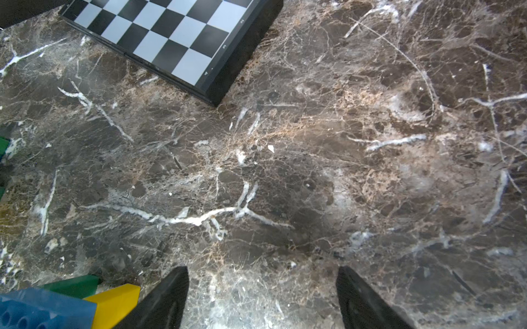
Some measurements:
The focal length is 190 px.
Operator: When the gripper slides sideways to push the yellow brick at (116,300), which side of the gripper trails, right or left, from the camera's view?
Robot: Right
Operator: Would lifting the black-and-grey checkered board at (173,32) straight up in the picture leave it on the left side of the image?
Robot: Yes
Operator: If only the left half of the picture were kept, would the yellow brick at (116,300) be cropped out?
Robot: No
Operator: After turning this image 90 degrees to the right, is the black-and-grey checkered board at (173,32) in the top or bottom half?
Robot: Top
